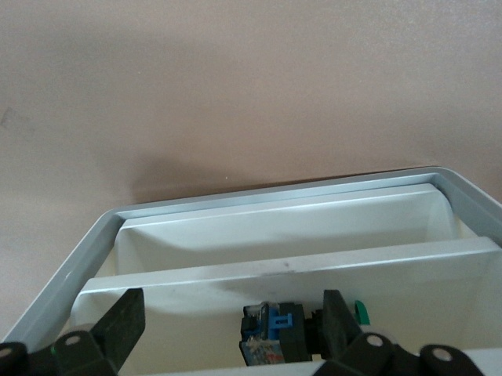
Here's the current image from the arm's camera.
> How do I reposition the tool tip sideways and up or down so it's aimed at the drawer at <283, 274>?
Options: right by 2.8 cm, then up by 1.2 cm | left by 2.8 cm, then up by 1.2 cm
right by 2.8 cm, then up by 1.2 cm
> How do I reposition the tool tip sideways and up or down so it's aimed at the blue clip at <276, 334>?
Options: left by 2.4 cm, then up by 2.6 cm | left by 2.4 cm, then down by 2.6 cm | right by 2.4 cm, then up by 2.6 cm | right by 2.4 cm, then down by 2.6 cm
right by 2.4 cm, then down by 2.6 cm
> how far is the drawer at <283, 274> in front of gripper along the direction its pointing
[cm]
1.5 cm
